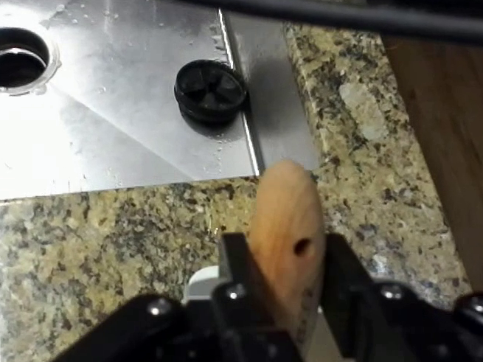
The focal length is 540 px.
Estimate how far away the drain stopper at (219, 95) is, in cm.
62.8
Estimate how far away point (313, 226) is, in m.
0.152
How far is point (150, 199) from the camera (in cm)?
42.1
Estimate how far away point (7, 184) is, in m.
0.581
